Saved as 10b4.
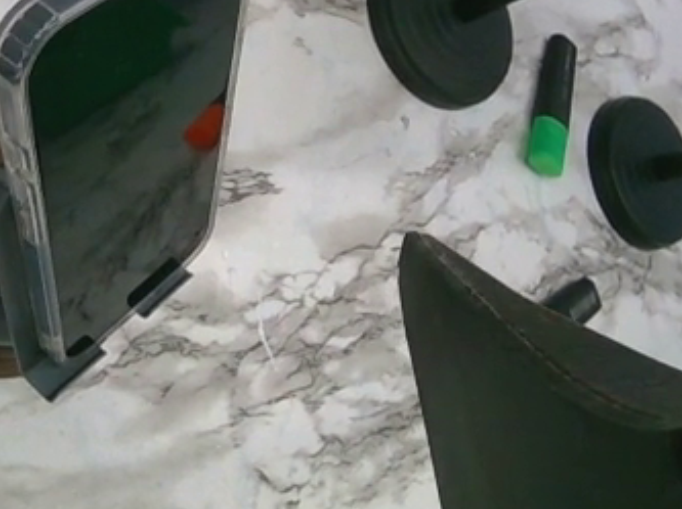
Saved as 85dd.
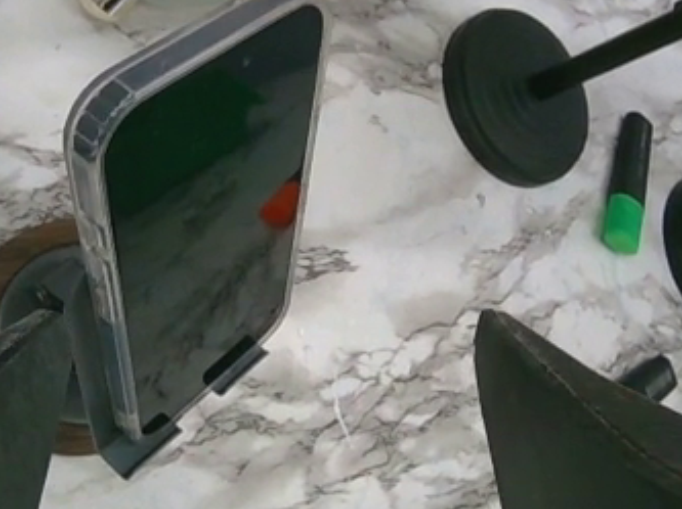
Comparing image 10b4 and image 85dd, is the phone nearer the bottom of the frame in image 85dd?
yes
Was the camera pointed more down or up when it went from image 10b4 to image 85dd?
up
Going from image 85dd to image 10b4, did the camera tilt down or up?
down
